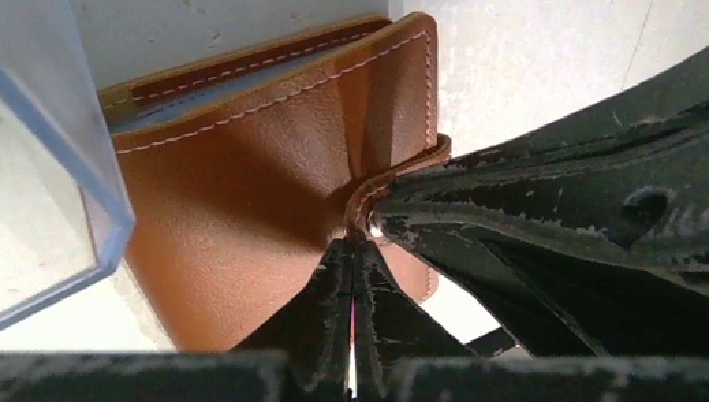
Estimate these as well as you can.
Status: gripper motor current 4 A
(1) How far from the camera would you say the wallet near (x=243, y=179) is? Use centimetres. Write numbers in words.
Solution: Thirteen centimetres.
(2) What's the distance to the point at (x=131, y=380) from the camera position? Use centimetres. Write numbers in words.
Solution: Three centimetres.
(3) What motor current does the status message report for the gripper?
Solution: The gripper motor current is reported as 4 A.
(4) The wallet near (x=243, y=179) to the point at (x=564, y=215), how far? Use centimetres. Write numbers in words.
Solution: Seven centimetres.
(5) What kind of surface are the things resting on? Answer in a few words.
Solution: A pale, whitish flat surface
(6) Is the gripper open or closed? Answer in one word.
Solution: Closed
(7) how far away is the point at (x=392, y=71) from the camera in this shot
Use centimetres. Write numbers in words.
Solution: Thirteen centimetres.
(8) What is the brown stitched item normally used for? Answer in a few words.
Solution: Holding cards or cash
